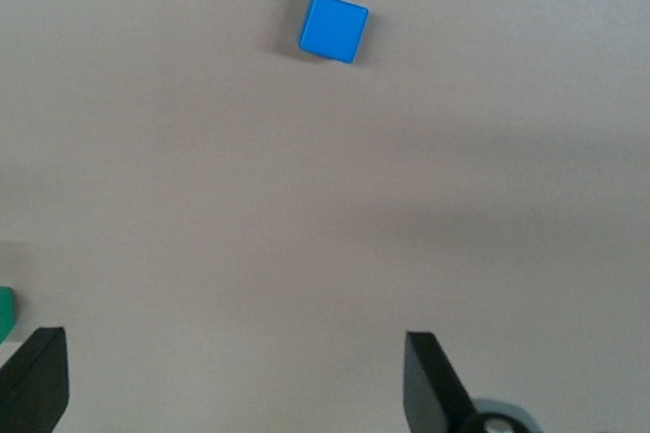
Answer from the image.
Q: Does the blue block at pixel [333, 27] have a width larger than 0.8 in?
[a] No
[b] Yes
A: [b] Yes
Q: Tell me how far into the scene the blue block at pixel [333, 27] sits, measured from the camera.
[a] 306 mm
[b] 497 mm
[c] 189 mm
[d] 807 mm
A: [b] 497 mm
